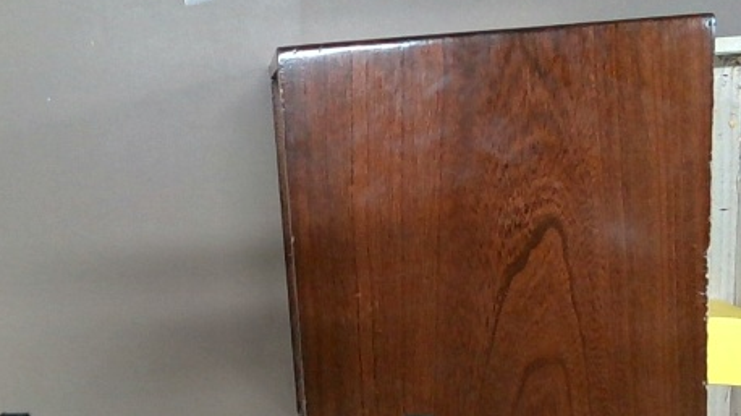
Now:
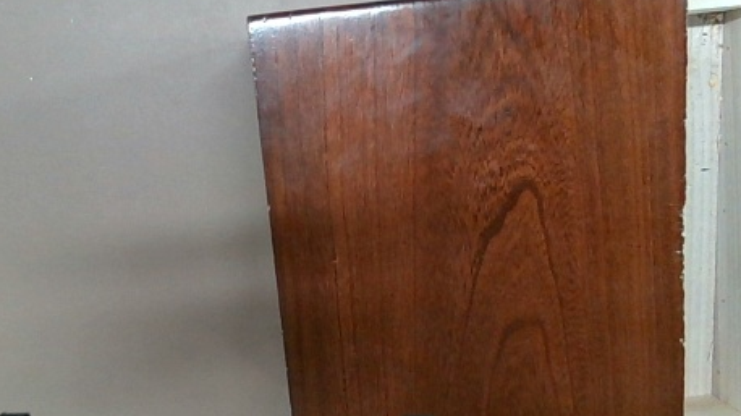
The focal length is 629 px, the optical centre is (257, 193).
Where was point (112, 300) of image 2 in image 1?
[122, 323]
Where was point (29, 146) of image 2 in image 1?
[45, 167]
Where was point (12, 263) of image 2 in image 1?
[22, 283]
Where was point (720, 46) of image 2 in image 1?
[740, 87]
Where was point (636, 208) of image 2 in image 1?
[660, 248]
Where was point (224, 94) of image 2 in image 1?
[241, 120]
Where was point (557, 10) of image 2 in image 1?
[585, 50]
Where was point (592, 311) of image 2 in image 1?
[615, 351]
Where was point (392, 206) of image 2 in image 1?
[416, 240]
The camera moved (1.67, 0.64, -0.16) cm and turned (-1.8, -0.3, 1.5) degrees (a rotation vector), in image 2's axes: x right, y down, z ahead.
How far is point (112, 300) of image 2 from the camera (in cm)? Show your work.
Match in image 1: (122, 323)
Lens distortion: small
Without the rotation = (122, 323) rotated by (1.8, 0.3, -1.5) degrees = (129, 306)
Disparity in x = 129 - 112 = 17 px
Pixels from centre = 129 - 257 = -128 px
Depth = (focal length * move right - pixels from centre * move ahead) / disparity = (629 * 1.67 - (-128) * (-0.16)) / 17 = (1050.43 - 20.48) / 17 = 1029.95 / 17 = 60.6 cm
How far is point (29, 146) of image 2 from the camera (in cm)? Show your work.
Match in image 1: (45, 167)
Lens distortion: small
Without the rotation = (45, 167) rotated by (1.8, 0.3, -1.5) degrees = (47, 153)
Disparity in x = 47 - 29 = 18 px
Pixels from centre = 47 - 257 = -210 px
Depth = (focal length * move right - pixels from centre * move ahead) / disparity = (629 * 1.67 - (-210) * (-0.16)) / 18 = (1050.43 - 33.6) / 18 = 1016.83 / 18 = 56.5 cm
